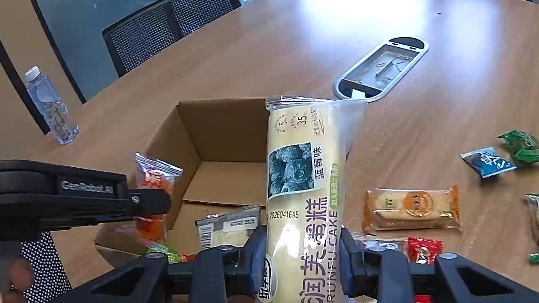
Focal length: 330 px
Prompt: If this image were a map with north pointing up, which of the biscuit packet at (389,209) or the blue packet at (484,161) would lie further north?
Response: the blue packet

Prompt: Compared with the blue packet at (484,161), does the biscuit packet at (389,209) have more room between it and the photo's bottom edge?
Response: no

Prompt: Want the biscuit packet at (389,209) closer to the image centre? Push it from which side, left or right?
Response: right

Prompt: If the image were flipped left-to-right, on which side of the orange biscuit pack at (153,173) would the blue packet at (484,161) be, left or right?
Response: left

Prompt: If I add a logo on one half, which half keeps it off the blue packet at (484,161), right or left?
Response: left

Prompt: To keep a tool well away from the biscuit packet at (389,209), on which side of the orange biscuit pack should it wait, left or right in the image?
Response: left

